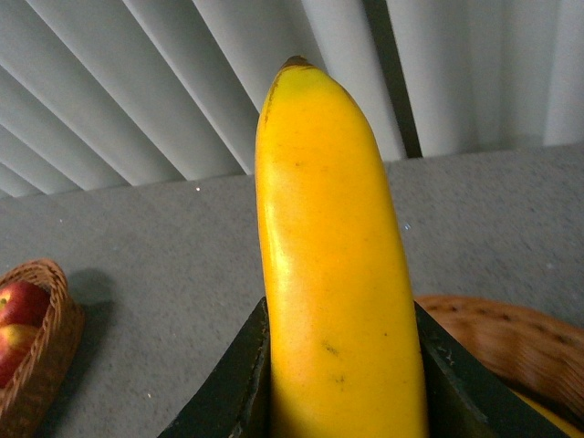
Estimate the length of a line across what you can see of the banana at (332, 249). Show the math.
Actual span ≈ 3.1 cm
Edge pixels: (261, 255), (402, 245)
Apparent span = √((402 − 261)² + (255 − 245)²) = 141 px
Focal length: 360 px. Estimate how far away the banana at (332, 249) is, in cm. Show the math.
Distance from the camera = focal length × actual span ÷ apparent span = 360 × 3.1 ÷ 141 = 7.9 cm
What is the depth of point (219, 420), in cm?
6.1
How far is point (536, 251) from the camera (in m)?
0.283
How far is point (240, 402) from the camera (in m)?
0.062
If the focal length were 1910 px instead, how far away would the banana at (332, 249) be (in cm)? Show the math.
Distance from the camera = focal length × actual span ÷ apparent span = 1910 × 3.1 ÷ 141 = 42.0 cm
